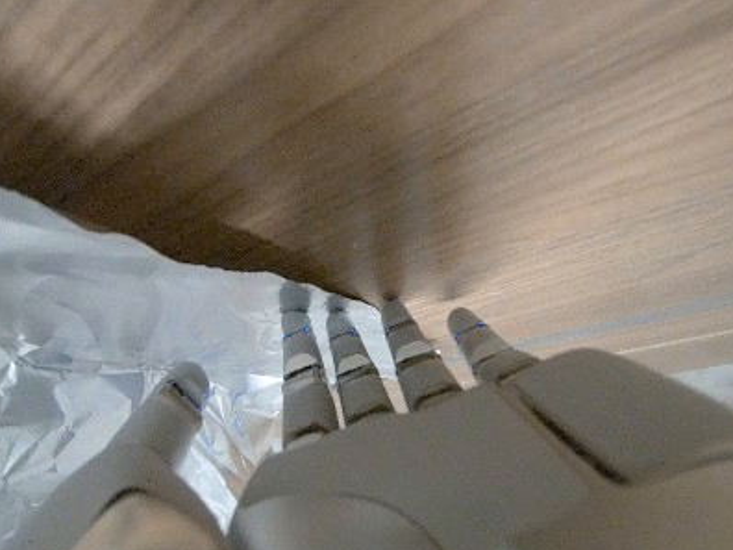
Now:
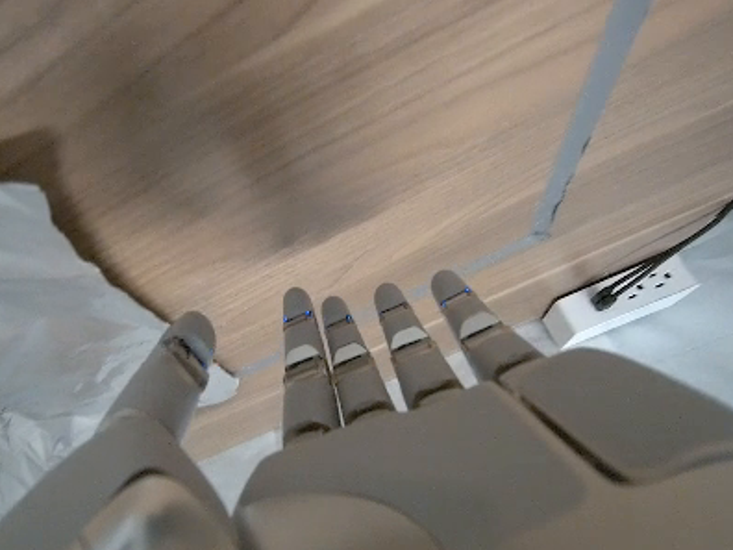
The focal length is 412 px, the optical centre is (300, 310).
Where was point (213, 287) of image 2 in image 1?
[469, 307]
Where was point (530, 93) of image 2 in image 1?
out of view
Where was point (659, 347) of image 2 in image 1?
out of view
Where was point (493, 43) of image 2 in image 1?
out of view
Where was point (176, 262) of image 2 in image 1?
[443, 278]
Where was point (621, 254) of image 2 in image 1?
out of view
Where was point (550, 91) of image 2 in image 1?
out of view
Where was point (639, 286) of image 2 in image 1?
out of view
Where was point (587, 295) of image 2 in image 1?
out of view
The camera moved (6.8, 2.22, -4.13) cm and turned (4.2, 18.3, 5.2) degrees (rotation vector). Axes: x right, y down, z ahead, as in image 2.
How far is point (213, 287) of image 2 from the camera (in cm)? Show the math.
In image 1: (469, 307)
Lens distortion: small
Corrected for the turn = (469, 307) rotated by (-4.2, -18.3, -5.2) degrees = (329, 328)
Shift in x = 329 - 213 = 116 px
Pixels from centre = 329 - 300 = 29 px
Depth = (focal length · move right - pixels from centre · move ahead) / shift = (412 · 6.8 - 29 · (-4.13)) / 116 = (2801.6 - (-119.77)) / 116 = 2921.37 / 116 = 25.2 cm
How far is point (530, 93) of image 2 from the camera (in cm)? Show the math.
In image 1: out of view, so can't triangulate
Estimated depth ≈ 19.4 cm
